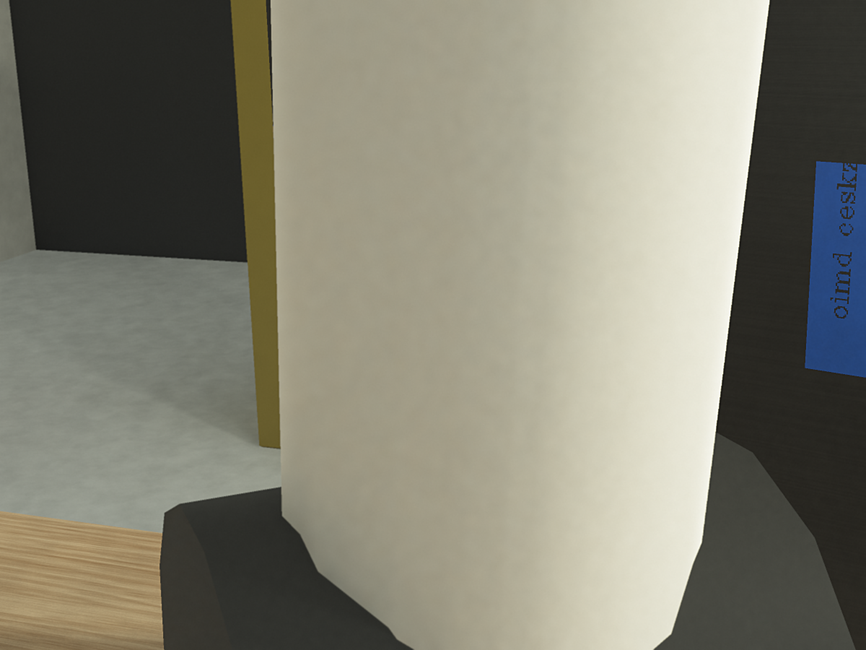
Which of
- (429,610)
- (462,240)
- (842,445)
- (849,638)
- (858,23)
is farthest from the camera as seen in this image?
(842,445)

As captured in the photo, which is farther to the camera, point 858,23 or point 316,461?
point 858,23

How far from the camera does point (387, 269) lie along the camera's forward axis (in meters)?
0.16

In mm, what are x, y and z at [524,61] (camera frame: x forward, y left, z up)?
(142, -10, 29)

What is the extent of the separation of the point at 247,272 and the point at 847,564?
406.2 centimetres

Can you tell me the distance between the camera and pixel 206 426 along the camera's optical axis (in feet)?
9.48

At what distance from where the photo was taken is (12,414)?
9.830ft

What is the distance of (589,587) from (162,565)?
0.283 ft

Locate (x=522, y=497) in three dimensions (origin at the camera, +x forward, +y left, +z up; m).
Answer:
(0.163, -0.011, -0.022)

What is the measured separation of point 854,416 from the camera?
30.7 cm

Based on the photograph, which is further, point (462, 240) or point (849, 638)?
point (849, 638)

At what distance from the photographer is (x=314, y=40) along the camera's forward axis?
152 mm

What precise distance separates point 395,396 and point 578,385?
0.02 metres

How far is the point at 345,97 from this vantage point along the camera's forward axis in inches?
5.98

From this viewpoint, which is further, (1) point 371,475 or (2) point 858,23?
(2) point 858,23

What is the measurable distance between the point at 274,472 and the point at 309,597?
247.4 cm

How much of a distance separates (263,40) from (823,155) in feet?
7.57

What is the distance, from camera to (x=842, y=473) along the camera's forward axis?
0.31 metres

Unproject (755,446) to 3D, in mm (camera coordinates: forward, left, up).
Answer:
(323, -80, -30)

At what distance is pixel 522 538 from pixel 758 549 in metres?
0.05

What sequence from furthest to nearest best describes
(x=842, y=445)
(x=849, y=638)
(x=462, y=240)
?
(x=842, y=445)
(x=849, y=638)
(x=462, y=240)

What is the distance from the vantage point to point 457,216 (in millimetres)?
150

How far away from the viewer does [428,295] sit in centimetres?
15.5
